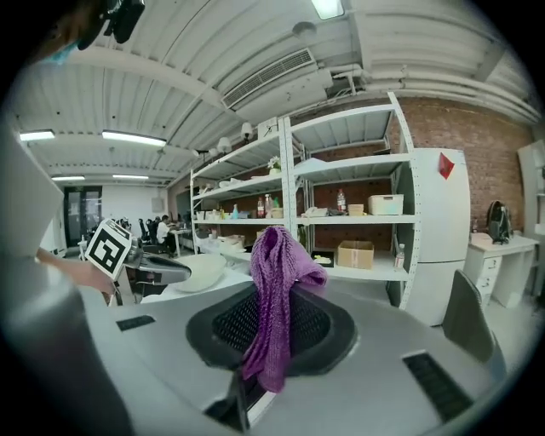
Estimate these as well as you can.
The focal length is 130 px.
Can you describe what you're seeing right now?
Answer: A purple cloth hangs in front of me in a large room with white metal shelves, a brick wall and people at desks in the background.
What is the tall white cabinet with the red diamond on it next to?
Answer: The white metal shelves
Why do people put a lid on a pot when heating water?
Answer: A lid keeps the heat in, so the water boils faster.
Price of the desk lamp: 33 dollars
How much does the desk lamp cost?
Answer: The desk lamp costs 33 dollars.
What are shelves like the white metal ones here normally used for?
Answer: They are used for storing and organising things.
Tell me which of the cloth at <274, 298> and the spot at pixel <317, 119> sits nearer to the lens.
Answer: The cloth at <274, 298>
